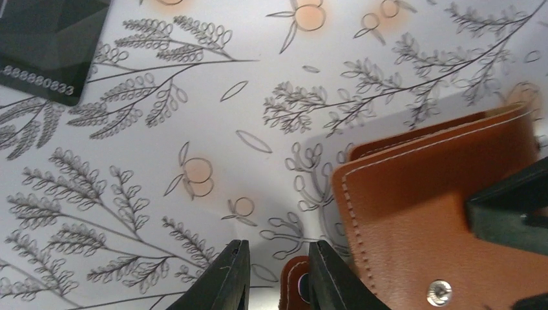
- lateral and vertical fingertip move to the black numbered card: Left: 7 cm / up: 7 cm
